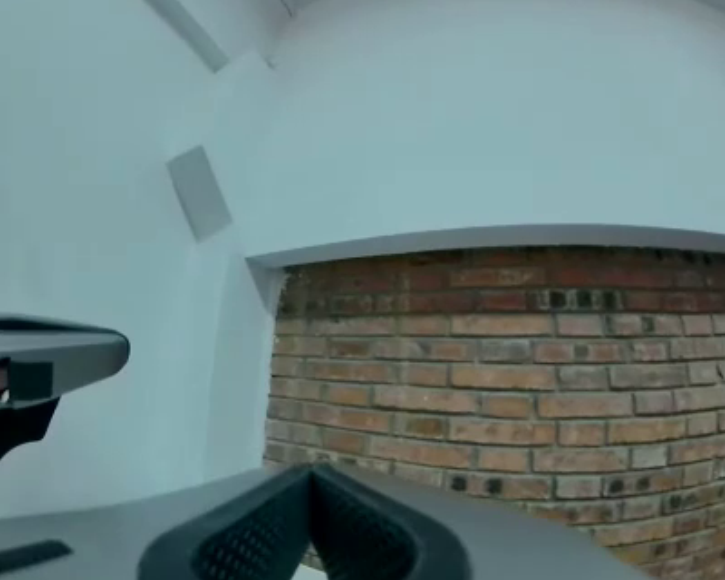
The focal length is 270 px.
The point at (67,439) sits 11.3 in from the camera.
The depth at the point at (377,231) is 23.8 in.
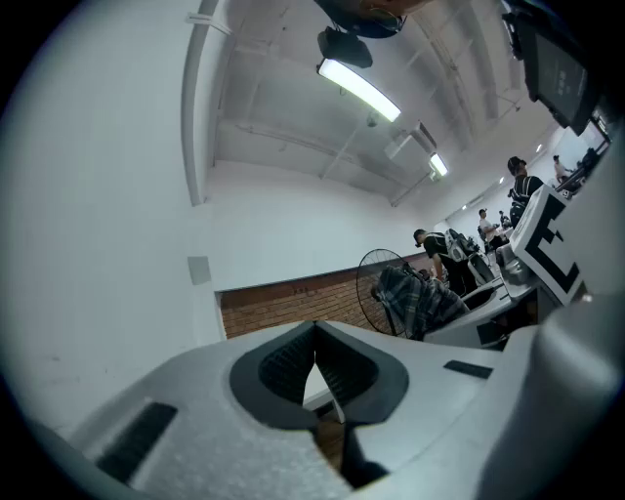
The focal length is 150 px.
The point at (295,239) sits 64.9 in from the camera.
The depth at the point at (180,269) is 28.4 in.
